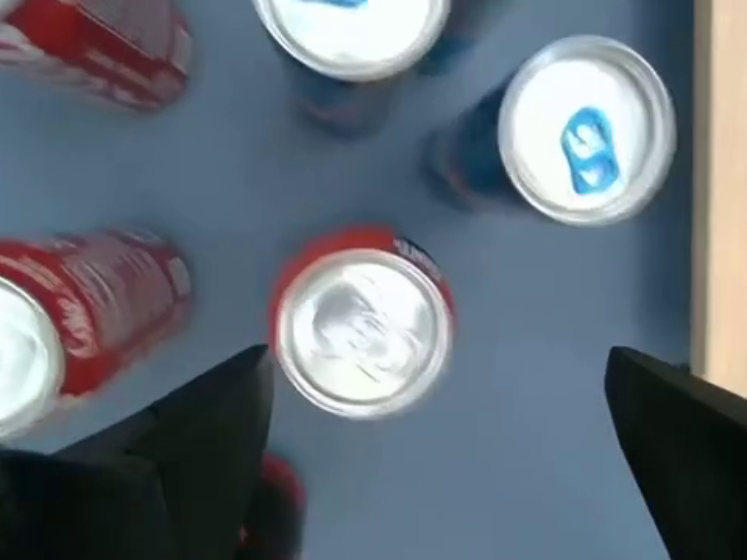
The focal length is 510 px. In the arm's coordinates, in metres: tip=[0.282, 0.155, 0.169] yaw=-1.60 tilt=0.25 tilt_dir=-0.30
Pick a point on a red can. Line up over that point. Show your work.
Red can: at (364, 329)
Spot straight below the gripper: (423, 323)
Offset right in the image ≈ -0.019 m
Offset up in the image ≈ -0.003 m
Image right, in the arm's axes = (cos(yaw), sin(yaw)) = (cos(-1.60), sin(-1.60)) = (-0.029, -1.000)
Image up, in the arm's axes = (-sin(yaw), cos(yaw)) = (1.000, -0.029)
Move = offset right × image right + offset up × image up = -0.019 × (-0.029, -1.000) + (-0.003) × (1.000, -0.029) = (-0.002, 0.019) m
Target = tip + move = (0.282, 0.155) + (-0.002, 0.019) = (0.280, 0.174) m
Distance to move = √((-0.002)² + 0.019²) = 0.019 m
Already lined up (within 0.02 m)? 0.019 < 0.02, so yes
